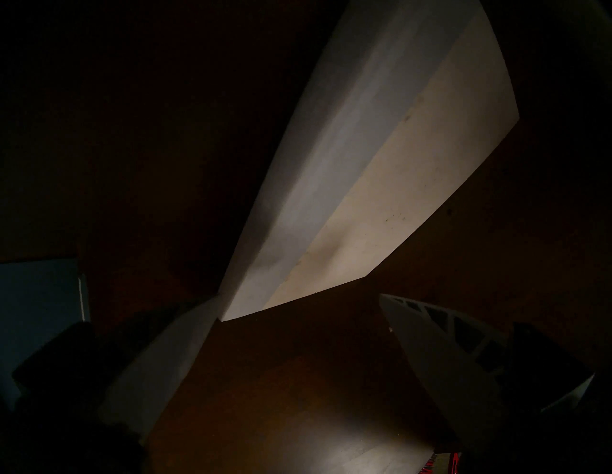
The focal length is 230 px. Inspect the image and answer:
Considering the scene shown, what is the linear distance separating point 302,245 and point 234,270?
1.81 inches

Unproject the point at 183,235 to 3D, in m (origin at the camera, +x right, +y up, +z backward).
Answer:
(-0.083, 0.000, -0.158)

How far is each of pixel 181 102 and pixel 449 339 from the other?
126mm

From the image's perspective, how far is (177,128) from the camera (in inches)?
3.66

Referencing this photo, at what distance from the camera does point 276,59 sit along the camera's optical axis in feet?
0.279

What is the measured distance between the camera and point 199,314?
0.094 meters

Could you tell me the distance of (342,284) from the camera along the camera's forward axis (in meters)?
0.276

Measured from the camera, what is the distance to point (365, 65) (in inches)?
2.65

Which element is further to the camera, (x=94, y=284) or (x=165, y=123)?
(x=94, y=284)

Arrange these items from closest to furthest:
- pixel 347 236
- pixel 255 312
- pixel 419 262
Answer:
pixel 347 236, pixel 255 312, pixel 419 262

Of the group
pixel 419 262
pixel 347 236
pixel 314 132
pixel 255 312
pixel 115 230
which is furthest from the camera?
pixel 419 262

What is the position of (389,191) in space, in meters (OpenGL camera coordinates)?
(0.054, 0.028, -0.142)

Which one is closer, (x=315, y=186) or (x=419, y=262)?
(x=315, y=186)

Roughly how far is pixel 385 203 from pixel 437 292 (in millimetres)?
147

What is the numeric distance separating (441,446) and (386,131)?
0.343 meters

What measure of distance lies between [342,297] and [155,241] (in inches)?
7.78

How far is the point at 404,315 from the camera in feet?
0.296

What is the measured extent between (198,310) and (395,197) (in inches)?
5.34

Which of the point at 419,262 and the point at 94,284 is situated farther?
the point at 419,262

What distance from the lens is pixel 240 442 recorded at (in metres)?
0.141

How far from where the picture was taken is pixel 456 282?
8.70 inches

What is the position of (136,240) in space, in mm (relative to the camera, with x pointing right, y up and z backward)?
(-107, -4, -141)

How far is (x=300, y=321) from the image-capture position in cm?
22.1
